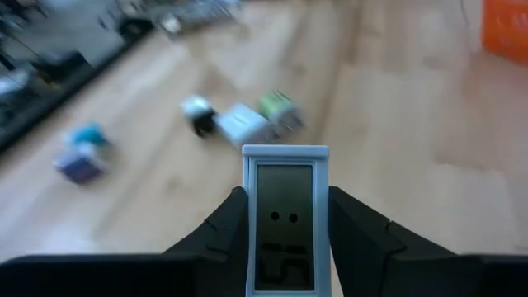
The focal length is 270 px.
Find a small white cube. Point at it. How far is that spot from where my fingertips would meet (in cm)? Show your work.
Where the fingertips would meet: pixel (291, 197), depth ≈ 11.0 cm
Small white cube: pixel (244, 127), depth ≈ 24.9 cm
Forward = object depth - fingertip depth = 24.9 - 11.0 = 13.9 cm
Right of the fingertips ≈ -3.0 cm
Down from the fingertips ≈ -4.1 cm
Distance = √(forward² + right² + down²) = √(13.9² + (-3.0)² + (-4.1)²) = 14.8 cm
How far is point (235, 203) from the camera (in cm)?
8.9
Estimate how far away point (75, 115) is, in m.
0.388
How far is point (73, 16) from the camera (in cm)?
383.1
